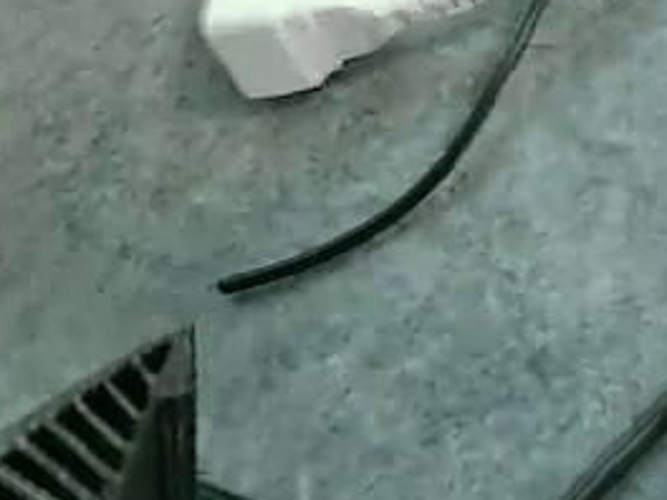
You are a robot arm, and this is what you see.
Question: How far away does the loose white plug located at column 276, row 21 sit from the point where this was shot? Reply in plain English.
Answer: It's about 9.9 inches away.

Question: Depth of the spot at column 476, row 362 from the viewer? Reply in plain English.
Answer: 9.2 inches, roughly.

Question: If I'm looking through this camera, how far away is the spot at column 269, row 342? Reply in plain English.
Answer: Around 9.9 inches.

Question: For this image, determine the depth of the spot at column 216, row 21. Reply in plain English.
Answer: Somewhere near 10.0 inches.

